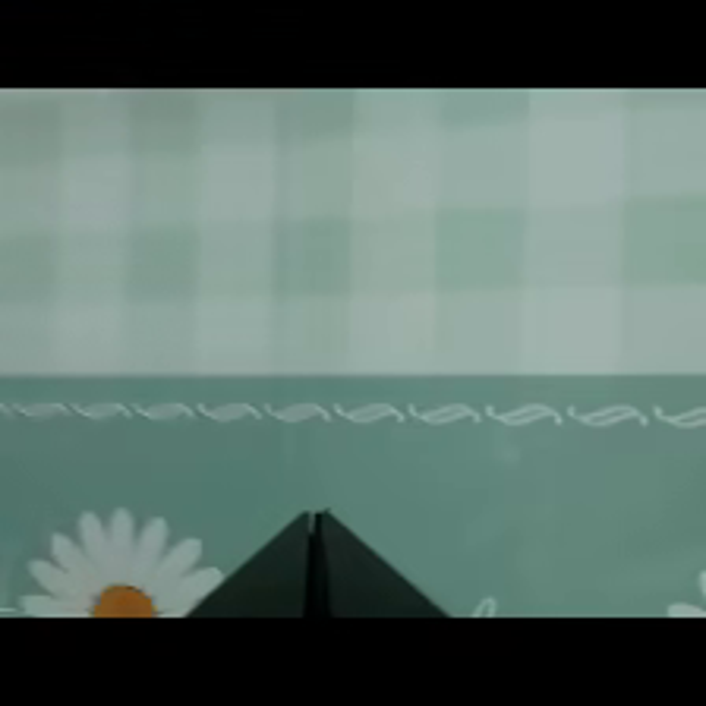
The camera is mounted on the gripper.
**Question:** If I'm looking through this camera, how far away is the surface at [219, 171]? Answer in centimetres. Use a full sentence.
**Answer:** From the lens, the surface at [219, 171] is about 36.7 cm away.

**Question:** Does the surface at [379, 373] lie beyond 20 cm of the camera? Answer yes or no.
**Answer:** yes

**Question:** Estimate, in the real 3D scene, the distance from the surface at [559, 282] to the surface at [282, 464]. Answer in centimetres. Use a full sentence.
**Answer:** Measured in 3D, the distance from the surface at [559, 282] to the surface at [282, 464] is 15.9 cm.

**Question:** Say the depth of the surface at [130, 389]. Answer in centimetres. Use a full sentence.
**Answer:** Looking through the camera, the surface at [130, 389] is about 38.4 cm away.

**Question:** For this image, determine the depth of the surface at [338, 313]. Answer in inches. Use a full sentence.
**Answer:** Relative to the camera, the surface at [338, 313] sits at a depth of 14.0 in.

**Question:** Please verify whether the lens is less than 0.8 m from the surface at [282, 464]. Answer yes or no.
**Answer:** yes

